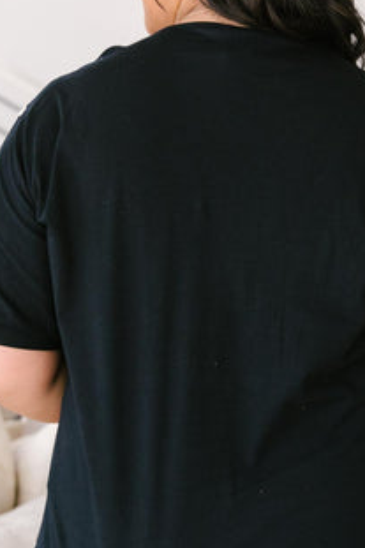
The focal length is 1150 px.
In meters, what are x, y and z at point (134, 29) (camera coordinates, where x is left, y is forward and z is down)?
(0.24, 5.88, -1.24)

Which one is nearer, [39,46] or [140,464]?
[140,464]

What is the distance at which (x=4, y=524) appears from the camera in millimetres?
1688

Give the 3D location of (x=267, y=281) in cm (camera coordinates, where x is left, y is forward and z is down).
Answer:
(-6, 83, 1)

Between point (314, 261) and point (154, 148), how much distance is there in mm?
141

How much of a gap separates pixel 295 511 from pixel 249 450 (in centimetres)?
6

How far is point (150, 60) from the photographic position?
0.85m

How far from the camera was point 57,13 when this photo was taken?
246 inches

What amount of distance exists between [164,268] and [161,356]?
0.06m

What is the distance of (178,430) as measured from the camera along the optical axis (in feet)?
2.73

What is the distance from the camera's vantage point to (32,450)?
218 centimetres

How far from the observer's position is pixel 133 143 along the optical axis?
83cm

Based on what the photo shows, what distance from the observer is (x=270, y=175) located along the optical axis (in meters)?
0.83

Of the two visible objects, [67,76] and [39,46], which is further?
[39,46]

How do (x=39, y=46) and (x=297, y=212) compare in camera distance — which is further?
(x=39, y=46)

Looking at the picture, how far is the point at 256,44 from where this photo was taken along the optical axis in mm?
859

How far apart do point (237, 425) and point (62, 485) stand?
15 centimetres

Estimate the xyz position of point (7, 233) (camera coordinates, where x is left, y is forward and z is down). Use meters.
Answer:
(0.13, 0.87, -0.03)

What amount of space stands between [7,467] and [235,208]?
139cm

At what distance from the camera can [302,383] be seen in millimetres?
829

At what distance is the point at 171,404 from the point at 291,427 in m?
0.09
